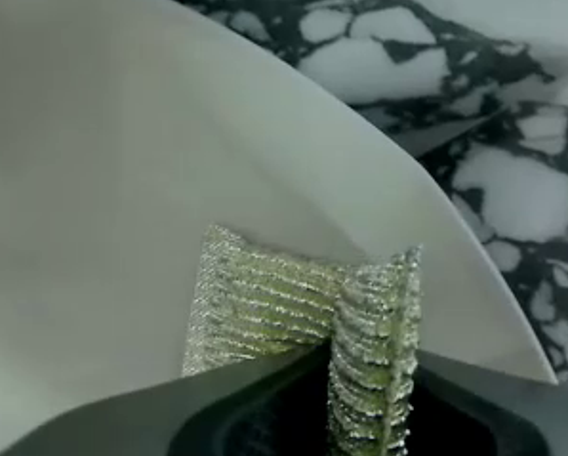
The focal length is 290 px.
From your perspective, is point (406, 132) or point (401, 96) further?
point (406, 132)

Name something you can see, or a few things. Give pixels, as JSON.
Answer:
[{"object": "folded mesh scrubber", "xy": [300, 300]}]

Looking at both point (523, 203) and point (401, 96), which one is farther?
point (401, 96)

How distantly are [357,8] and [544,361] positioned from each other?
14.9 centimetres

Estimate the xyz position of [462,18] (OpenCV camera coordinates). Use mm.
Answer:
(61, -77, 76)

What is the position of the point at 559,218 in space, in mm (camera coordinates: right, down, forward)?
(109, -2, 83)

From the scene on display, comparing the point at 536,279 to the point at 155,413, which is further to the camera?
the point at 536,279

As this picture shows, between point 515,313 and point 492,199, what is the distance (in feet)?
0.21

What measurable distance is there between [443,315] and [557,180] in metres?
0.08

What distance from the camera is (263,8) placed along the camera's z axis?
8.9 cm

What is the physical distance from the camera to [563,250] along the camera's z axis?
0.263 feet

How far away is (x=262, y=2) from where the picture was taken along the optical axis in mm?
87

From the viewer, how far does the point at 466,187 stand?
13.0 cm

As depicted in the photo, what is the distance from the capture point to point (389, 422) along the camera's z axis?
7.5 cm

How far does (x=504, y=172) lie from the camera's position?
11.0cm

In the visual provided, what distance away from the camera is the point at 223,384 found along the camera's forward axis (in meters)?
0.08

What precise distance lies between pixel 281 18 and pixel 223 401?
0.12 m

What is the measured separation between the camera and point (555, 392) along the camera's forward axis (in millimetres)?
50
